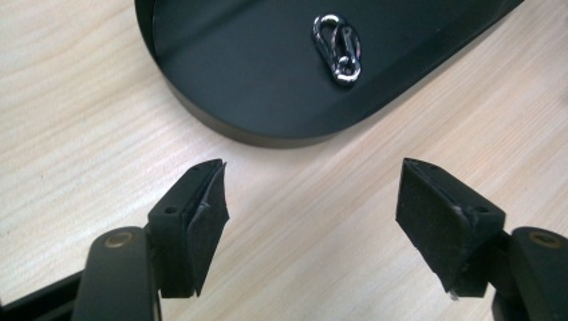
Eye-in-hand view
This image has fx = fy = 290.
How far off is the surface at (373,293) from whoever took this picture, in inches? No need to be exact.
7 inches

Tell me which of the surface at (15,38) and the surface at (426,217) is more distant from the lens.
The surface at (15,38)

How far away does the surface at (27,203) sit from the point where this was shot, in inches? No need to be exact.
6 inches

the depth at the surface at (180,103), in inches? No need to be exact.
7 inches

